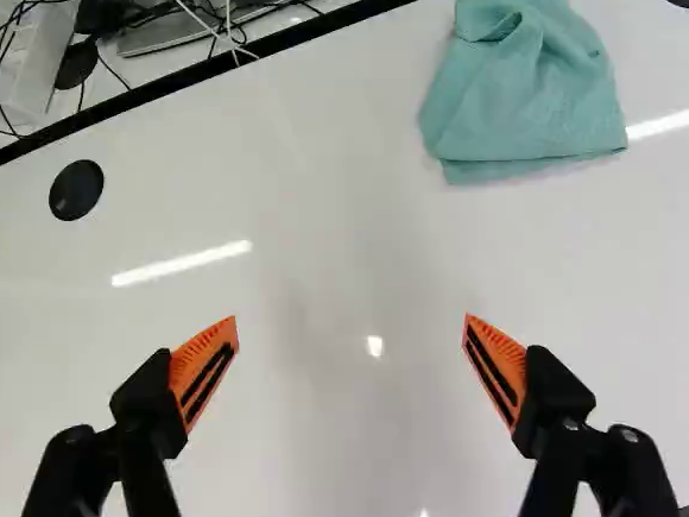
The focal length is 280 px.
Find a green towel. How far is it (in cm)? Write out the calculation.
Location: (520, 100)
Opposite edges: (425, 101), (609, 59)
Apparent size = sqrt((609 - 425)**2 + (101 - 59)**2) = 189 px
Physical size ~ 18.9 cm
Depth = focal length * physical size / apparent size = 280 * 18.9 / 189 = 28.0 cm
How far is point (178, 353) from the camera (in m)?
0.133
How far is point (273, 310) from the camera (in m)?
0.307
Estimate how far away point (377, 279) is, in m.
0.298
